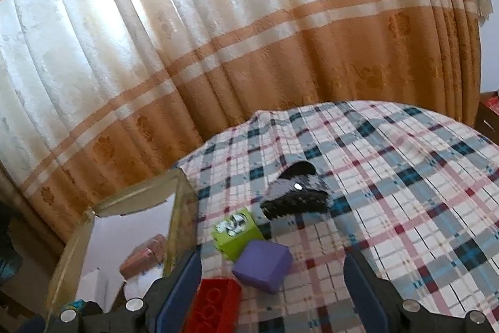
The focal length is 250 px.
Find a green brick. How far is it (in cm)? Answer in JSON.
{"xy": [237, 231], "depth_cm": 21.9}
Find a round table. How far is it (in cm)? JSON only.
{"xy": [430, 217], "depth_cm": 18.2}
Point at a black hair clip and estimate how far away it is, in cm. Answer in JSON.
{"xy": [294, 195], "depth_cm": 23.5}
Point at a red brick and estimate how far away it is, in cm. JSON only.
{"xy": [211, 313], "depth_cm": 17.9}
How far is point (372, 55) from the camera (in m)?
0.580
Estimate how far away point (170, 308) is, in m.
0.077
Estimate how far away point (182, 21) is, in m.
0.456
